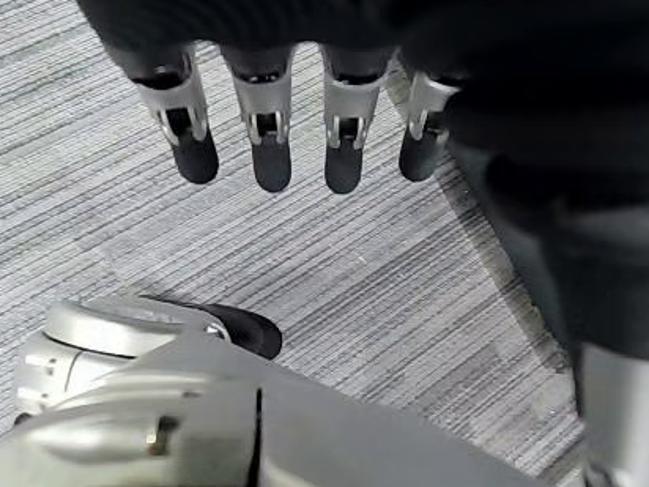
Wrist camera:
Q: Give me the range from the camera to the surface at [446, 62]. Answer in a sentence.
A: It's about 6.4 cm away.
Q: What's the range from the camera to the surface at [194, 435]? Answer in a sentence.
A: I'd say 8.1 cm.
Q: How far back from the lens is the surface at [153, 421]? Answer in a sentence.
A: The camera is 8.7 cm from the surface at [153, 421].
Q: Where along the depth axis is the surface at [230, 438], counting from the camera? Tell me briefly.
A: Close to 7.5 cm.
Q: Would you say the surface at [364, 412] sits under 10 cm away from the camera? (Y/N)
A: Y
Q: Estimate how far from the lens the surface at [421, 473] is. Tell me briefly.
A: Maybe 7.2 cm.
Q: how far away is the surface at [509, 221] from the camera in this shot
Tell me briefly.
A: Estimated at 6.4 cm.
